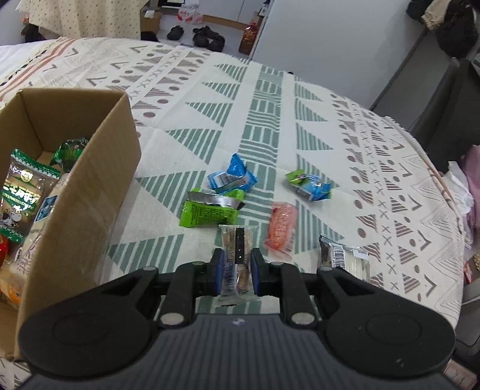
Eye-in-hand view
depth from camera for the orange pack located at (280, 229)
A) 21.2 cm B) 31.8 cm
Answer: A)
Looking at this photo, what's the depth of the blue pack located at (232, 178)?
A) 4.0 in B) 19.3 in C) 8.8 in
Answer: C)
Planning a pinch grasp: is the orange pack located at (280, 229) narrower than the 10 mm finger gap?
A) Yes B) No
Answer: B)
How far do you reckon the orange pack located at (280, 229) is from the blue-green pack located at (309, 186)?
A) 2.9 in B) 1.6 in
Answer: A)
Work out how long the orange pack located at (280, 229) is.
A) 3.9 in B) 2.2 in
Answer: B)
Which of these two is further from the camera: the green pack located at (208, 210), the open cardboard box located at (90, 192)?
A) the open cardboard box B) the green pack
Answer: B)
